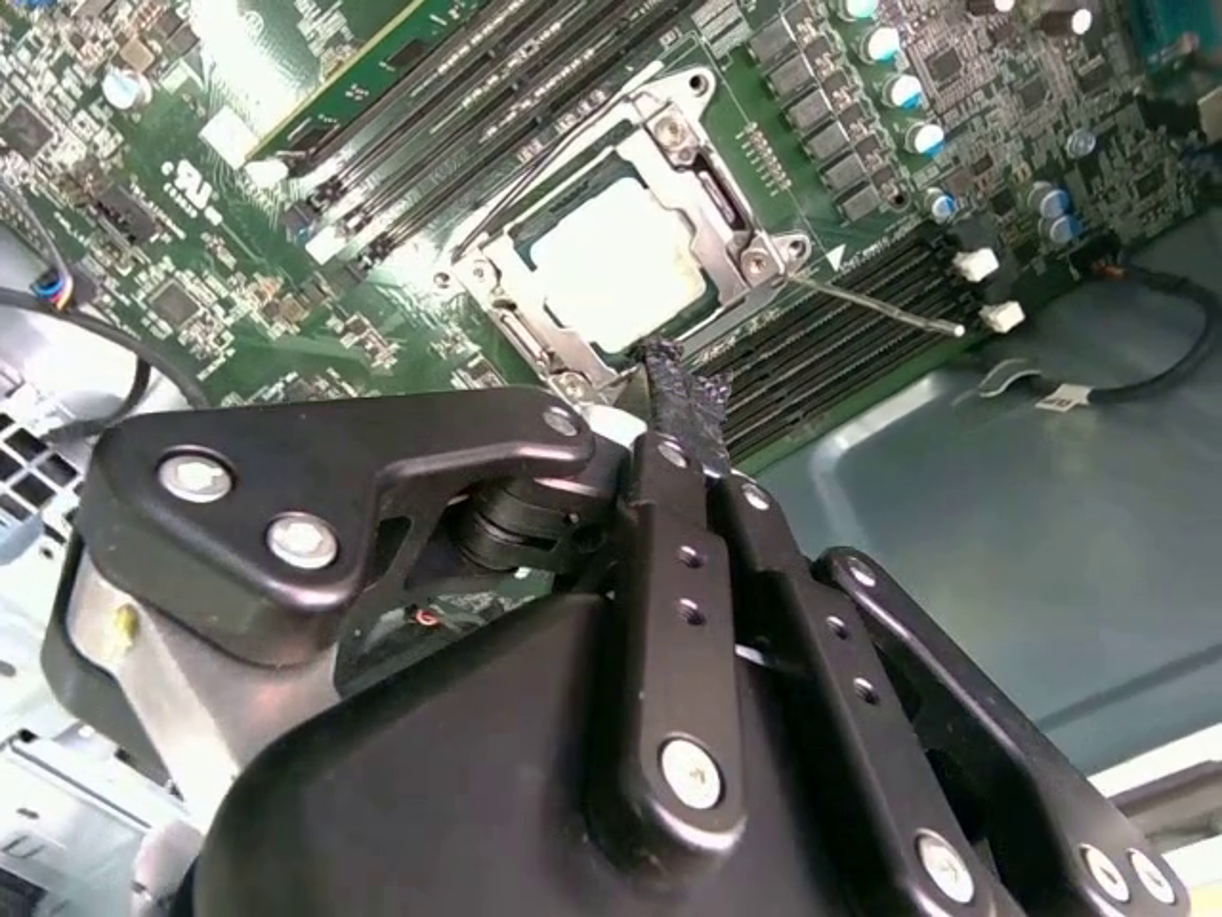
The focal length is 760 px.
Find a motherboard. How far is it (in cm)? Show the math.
Position in the image: (333, 199)
Edge pixels: (54, 234), (1159, 234)
Size in the image = 1159 - 54 = 1105 px
True size: about 33.7 cm
Distance from the camera = focal length * true size / size in the image = 760 * 33.7 / 1105 = 23.2 cm
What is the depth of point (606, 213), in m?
0.217
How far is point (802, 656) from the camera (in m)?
0.087
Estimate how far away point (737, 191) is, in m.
0.214
